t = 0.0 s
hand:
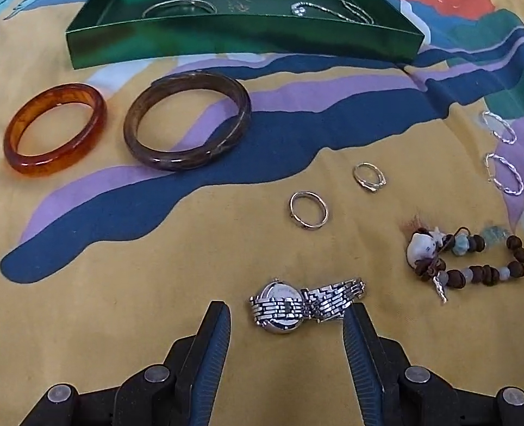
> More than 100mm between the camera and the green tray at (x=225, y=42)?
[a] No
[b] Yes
b
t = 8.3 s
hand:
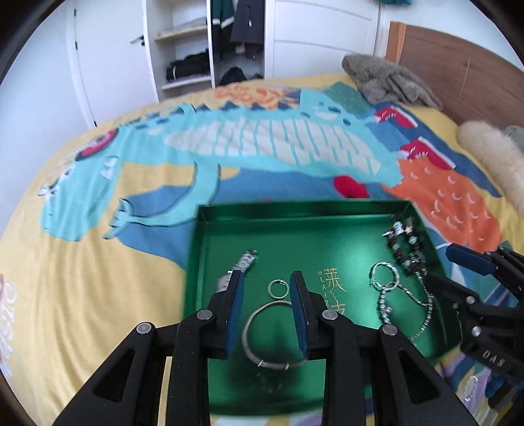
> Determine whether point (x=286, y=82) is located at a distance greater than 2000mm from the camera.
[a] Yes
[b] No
b
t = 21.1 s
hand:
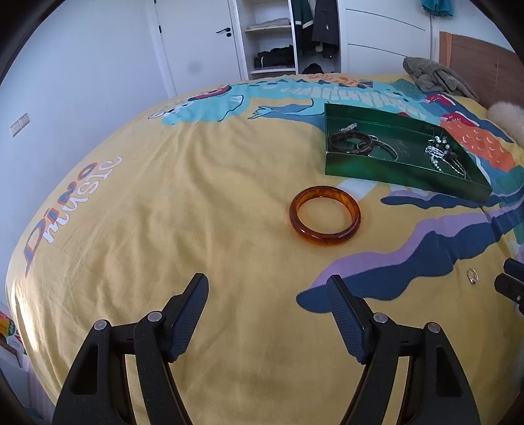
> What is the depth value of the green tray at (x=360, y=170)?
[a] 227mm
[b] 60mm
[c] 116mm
a
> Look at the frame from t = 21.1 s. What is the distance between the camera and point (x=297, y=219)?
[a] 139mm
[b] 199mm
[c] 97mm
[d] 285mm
b
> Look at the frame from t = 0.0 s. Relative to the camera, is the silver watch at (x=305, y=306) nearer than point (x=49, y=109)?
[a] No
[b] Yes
b
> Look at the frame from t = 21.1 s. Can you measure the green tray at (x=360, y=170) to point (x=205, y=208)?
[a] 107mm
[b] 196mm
b
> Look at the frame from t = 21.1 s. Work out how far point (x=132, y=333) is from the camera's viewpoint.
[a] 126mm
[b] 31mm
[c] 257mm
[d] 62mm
d
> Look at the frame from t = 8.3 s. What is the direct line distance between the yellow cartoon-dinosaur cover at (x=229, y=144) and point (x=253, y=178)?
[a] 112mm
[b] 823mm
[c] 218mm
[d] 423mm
a
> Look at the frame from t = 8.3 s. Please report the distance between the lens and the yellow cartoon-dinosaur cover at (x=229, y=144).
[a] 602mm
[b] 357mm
b
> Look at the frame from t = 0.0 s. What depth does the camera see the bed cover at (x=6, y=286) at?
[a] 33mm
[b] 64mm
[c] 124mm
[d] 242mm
c
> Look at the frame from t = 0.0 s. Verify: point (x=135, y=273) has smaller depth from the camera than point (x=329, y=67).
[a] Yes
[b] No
a
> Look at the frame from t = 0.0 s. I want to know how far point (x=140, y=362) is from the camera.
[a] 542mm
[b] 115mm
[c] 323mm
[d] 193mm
b
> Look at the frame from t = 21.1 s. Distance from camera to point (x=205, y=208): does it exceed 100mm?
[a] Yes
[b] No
a
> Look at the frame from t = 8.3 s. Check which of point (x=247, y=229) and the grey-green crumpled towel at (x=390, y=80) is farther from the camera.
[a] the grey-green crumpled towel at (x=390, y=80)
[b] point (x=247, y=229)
a
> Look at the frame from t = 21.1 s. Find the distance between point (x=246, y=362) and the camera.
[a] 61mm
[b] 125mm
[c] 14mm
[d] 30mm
b
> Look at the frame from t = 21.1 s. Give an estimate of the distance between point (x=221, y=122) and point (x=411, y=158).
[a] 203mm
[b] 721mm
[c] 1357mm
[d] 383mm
d
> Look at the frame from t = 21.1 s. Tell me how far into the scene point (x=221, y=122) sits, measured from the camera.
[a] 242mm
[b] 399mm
b
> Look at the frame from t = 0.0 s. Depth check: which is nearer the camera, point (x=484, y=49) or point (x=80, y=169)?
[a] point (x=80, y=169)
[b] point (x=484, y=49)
a
